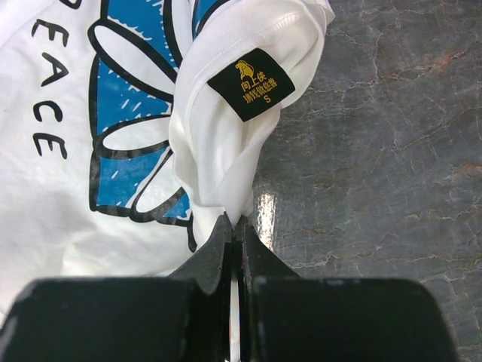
Prompt: How far does the white cloth at pixel <216, 147> sit from the black neck label at pixel <253, 83>?
A) 2.4 cm
B) 3.7 cm
C) 1.6 cm
Response: B

Prompt: What's the black neck label at pixel <253, 83>'s width?
A) 0.4 cm
B) 0.8 cm
C) 3.3 cm
D) 1.6 cm
Response: C

Prompt: Say the depth of the white cloth at pixel <216, 147>.
A) 7.8 cm
B) 14.5 cm
C) 4.2 cm
Response: B

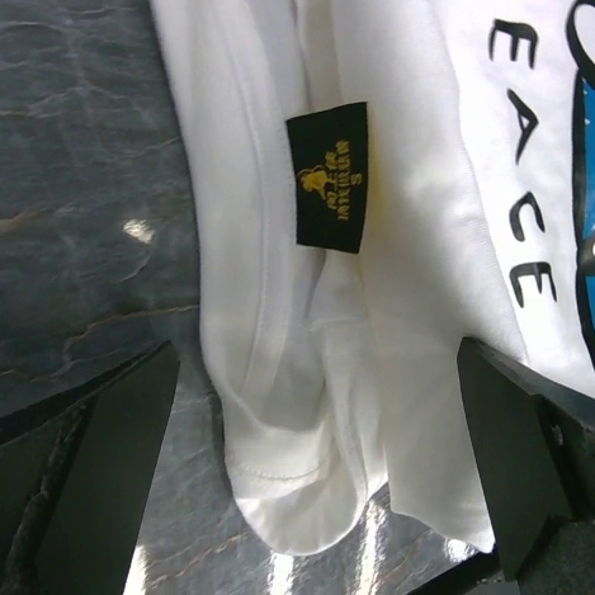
Prompt: How far does the white cloth at pixel <331, 346> sit from the black neck label at pixel <329, 138>?
A) 12.9 cm
B) 6.9 cm
Response: B

Prompt: Say the depth of the white cloth at pixel <331, 346>.
A) 7.8 cm
B) 16.9 cm
Response: B

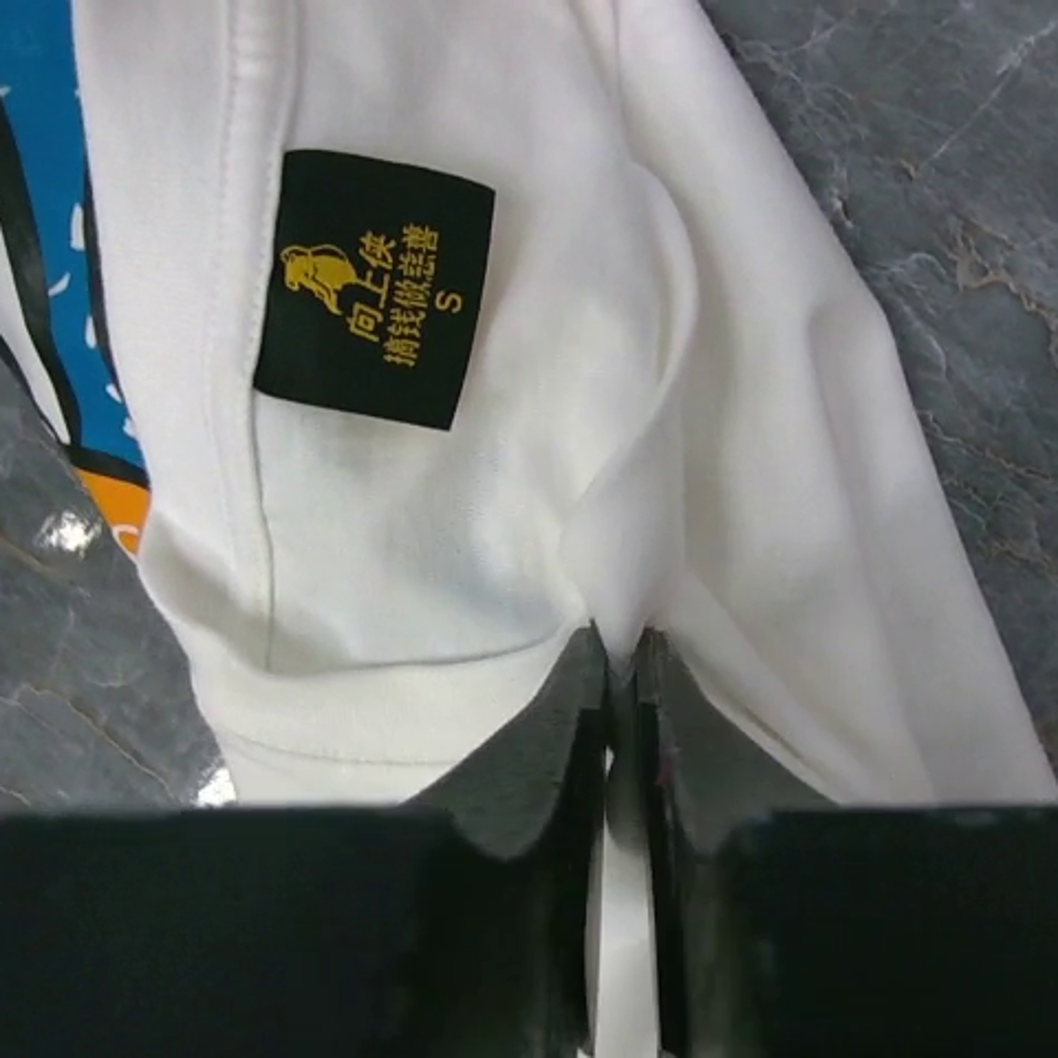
Prompt: Say the depth of the black neck label at pixel <382, 241>.
A) 49.2 cm
B) 13.1 cm
C) 31.7 cm
D) 20.4 cm
Response: B

